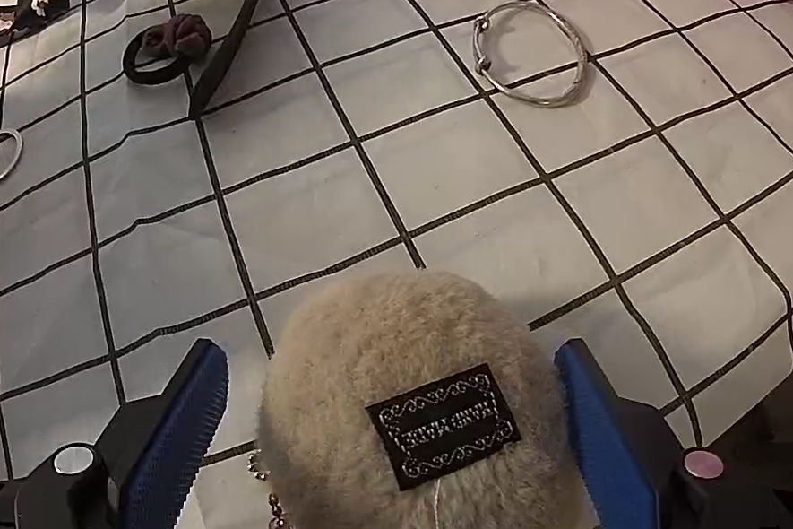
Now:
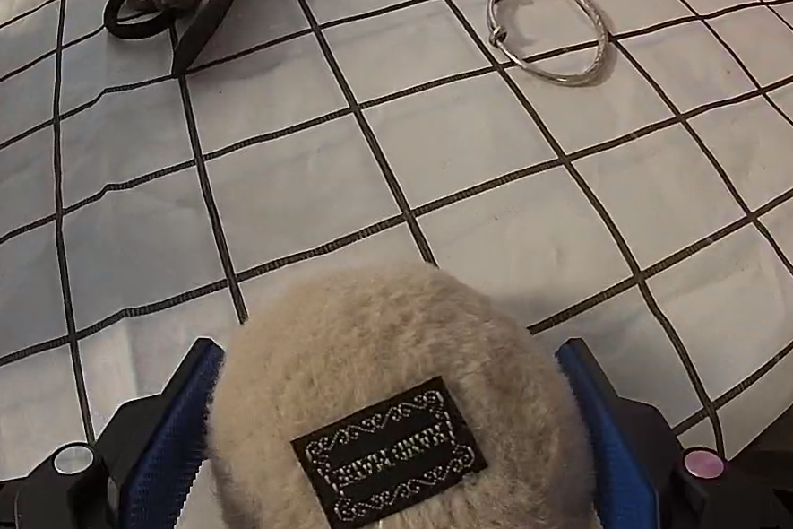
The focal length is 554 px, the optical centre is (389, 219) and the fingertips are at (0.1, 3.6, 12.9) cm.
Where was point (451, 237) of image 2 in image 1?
[444, 254]
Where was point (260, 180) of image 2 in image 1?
[273, 211]
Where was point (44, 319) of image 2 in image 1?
[86, 341]
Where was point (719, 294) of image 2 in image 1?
[693, 292]
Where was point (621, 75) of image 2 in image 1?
[599, 93]
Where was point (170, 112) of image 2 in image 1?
[190, 152]
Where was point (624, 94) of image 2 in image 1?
[602, 111]
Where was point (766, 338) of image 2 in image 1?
[739, 331]
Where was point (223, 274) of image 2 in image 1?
[244, 294]
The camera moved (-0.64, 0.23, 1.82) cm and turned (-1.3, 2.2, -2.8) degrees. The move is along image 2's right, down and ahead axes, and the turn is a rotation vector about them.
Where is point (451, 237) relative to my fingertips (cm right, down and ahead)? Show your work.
Same point in image 1: (444, 254)
Lens distortion: small
Without the rotation = (444, 254) rotated by (1.3, -2.2, 2.8) degrees = (421, 243)
Parallax in x = 421 − 451 = -30 px
Pixels from centre = 421 − 389 = 32 px
Depth = (focal length × move right − pixels from centre × move ahead) ÷ parallax = (554 × (-0.64) − 32 × 1.82) ÷ (-30) = (-354.56 − 58.24) ÷ (-30) = -412.8 ÷ (-30) = 13.8 cm
Right of the camera = (x − centre x) × depth ÷ focal length = (451 − 389) × 13.8 ÷ 554 = 1.5 cm
Down from the camera = (y − centre y) × depth ÷ focal length = (237 − 219) × 13.8 ÷ 554 = 0.4 cm
From the fingertips = (right, down, depth) − fingertips = (1.5, 0.4, 13.8) − (0.1, 3.6, 12.9) = (1.4, -3.2, 0.9) cm
Would the fingertips close on that exact spot? no
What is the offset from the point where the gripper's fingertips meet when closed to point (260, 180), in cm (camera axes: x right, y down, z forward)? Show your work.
Same point in image 1: (273, 211)
Lens distortion: too large to triangulate
Depth by eye ≈ 14.5 cm
Right of the camera = (x − centre x) × depth ÷ focal length = (260 − 389) × 14.5 ÷ 554 = -3.4 cm
Down from the camera = (y − centre y) × depth ÷ focal length = (180 − 219) × 14.5 ÷ 554 = -1.0 cm
From the fingertips = (right, down, depth) − fingertips = (-3.4, -1.0, 14.5) − (0.1, 3.6, 12.9) = (-3.5, -4.6, 1.6) cm
Would the fingertips close on that exact spot? no
